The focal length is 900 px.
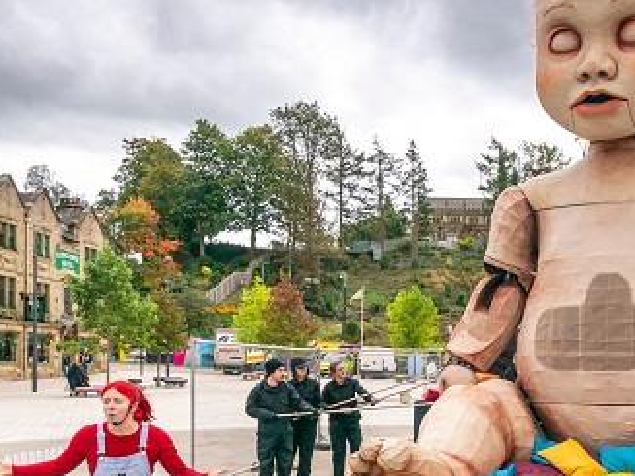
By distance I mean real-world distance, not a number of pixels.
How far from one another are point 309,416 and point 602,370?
12.1ft

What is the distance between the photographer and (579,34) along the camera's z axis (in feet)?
18.0

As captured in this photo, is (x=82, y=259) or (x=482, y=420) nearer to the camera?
(x=482, y=420)

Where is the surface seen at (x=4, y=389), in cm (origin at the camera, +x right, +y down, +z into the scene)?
(-1028, 520, 3381)

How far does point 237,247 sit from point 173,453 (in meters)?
63.1

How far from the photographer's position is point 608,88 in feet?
17.5

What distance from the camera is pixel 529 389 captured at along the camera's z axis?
5.84m

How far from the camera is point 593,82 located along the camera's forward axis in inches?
212

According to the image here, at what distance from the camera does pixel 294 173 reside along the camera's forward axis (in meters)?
61.4

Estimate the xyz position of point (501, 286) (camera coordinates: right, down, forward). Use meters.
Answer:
(1.30, 0.34, 6.27)

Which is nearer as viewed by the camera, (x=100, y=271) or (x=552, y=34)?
(x=552, y=34)

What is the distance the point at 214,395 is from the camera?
27.8m

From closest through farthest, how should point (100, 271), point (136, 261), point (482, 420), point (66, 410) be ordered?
point (482, 420)
point (66, 410)
point (100, 271)
point (136, 261)

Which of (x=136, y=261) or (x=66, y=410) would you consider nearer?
(x=66, y=410)

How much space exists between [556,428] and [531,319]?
74 centimetres

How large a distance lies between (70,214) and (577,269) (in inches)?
1721

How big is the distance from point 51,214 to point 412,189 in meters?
30.8

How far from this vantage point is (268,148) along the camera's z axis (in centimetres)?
6344

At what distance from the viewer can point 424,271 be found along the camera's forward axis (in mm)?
60453

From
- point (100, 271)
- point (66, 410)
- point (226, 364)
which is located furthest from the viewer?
point (226, 364)

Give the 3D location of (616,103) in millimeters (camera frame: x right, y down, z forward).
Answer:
(1835, -835, 5363)

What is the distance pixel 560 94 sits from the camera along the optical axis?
556 centimetres

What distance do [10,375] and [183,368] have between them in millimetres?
9728
